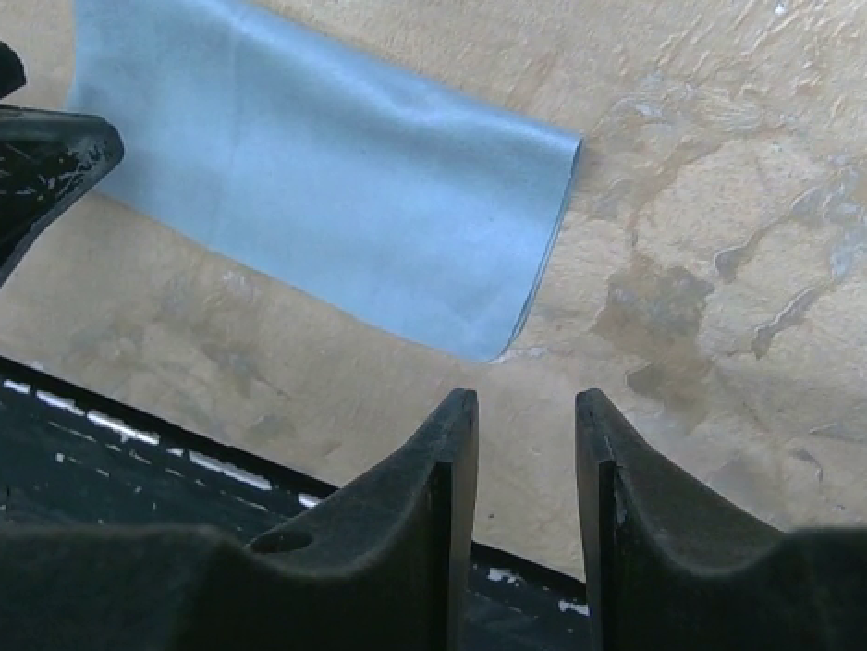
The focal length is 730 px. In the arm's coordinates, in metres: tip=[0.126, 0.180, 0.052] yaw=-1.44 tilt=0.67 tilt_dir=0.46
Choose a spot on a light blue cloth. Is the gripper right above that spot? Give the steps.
Light blue cloth: pixel (402, 198)
Where the gripper would land: (568, 346)
Gap right in the image ≈ -0.043 m
Gap up in the image ≈ 0.037 m
Image right, in the arm's axes = (cos(yaw), sin(yaw)) = (cos(-1.44), sin(-1.44)) = (0.130, -0.991)
Image up, in the arm's axes = (-sin(yaw), cos(yaw)) = (0.991, 0.130)
Move = gap right × image right + gap up × image up = -0.043 × (0.130, -0.991) + 0.037 × (0.991, 0.130) = (0.031, 0.047) m
Goal = tip + move = (0.126, 0.180) + (0.031, 0.047) = (0.157, 0.227) m
Length of the move = √(0.031² + 0.047²) = 0.056 m
Lined up (within 0.02 m)? 0.056 ≥ 0.02, so no
